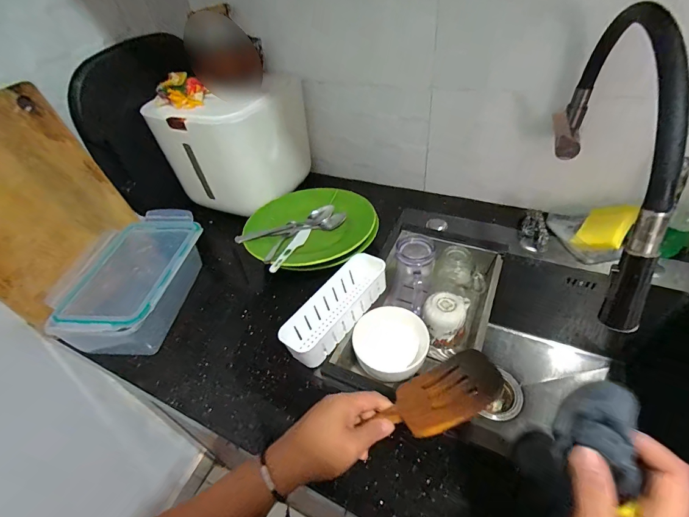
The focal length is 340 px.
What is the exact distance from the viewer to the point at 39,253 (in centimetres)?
56.8

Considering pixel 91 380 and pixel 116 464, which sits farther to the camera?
pixel 116 464

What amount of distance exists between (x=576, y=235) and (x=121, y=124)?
0.875 metres

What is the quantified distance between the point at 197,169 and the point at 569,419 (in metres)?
0.689

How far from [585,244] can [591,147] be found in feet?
0.636

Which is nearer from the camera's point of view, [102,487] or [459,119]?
[459,119]

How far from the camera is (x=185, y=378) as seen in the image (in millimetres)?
514

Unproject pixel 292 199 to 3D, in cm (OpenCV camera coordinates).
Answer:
(-10.9, -12.6, 72.5)

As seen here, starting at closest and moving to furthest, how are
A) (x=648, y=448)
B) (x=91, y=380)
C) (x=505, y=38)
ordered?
1. (x=648, y=448)
2. (x=505, y=38)
3. (x=91, y=380)

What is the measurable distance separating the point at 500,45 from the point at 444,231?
0.337 m

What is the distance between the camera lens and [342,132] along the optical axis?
787 millimetres

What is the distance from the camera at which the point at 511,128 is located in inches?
25.51

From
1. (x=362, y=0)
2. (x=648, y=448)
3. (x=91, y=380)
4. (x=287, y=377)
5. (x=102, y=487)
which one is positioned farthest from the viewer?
(x=102, y=487)

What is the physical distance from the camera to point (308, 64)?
703 mm

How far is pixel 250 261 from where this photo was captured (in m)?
0.767

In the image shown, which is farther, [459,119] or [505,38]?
[459,119]

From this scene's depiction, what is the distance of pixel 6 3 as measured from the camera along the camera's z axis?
1.507ft

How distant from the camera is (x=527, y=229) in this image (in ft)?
2.126

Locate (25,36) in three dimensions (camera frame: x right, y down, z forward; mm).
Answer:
(-478, -332, 513)

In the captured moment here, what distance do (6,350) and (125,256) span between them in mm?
236

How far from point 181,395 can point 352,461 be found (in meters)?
0.298

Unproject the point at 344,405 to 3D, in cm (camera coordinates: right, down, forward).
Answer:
(0.0, 14.6, 34.0)

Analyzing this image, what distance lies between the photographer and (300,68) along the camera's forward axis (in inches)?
27.76
